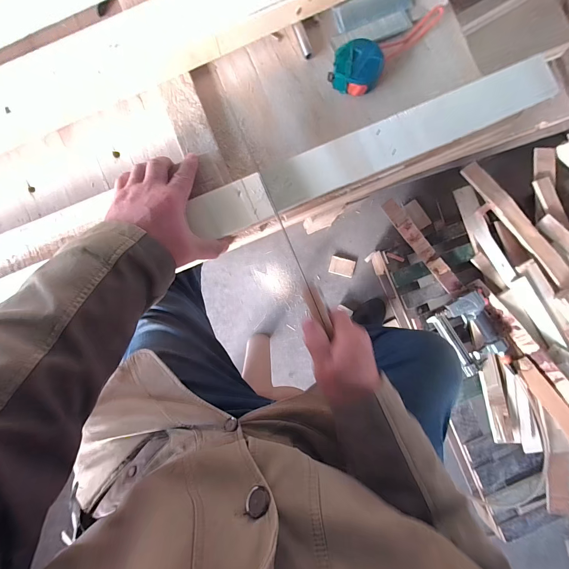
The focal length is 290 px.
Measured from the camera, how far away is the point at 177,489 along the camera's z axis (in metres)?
0.249

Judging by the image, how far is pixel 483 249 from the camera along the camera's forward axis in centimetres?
88.2

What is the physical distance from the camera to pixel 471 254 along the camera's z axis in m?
0.895

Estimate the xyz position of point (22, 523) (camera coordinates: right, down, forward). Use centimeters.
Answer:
(-18.5, 16.9, 20.6)

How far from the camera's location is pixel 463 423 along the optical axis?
34.76 inches

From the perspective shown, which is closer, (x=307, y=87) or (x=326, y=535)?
(x=326, y=535)

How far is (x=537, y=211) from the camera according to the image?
2.978ft

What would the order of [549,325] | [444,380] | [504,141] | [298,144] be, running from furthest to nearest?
1. [504,141]
2. [549,325]
3. [444,380]
4. [298,144]

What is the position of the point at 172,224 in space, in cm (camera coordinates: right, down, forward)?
(-12.8, -6.8, 33.1)

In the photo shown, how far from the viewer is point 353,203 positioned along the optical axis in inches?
39.28

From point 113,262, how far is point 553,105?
1.222 m

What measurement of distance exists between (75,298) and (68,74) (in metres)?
0.331

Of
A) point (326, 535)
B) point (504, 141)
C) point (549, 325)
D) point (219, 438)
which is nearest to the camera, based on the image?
point (326, 535)

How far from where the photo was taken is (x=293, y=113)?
42.5 cm

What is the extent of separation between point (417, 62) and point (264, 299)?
751 mm

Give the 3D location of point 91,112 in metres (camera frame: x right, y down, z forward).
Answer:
(-0.275, -0.246, 0.416)

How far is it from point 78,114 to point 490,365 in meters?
1.104

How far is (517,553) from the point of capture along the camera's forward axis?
100.8 cm

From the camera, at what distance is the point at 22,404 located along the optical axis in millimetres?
224

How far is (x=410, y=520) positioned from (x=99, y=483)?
38.2cm

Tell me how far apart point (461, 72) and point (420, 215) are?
2.131 feet

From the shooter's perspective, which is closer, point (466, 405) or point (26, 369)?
point (26, 369)

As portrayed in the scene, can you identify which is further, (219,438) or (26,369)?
(219,438)
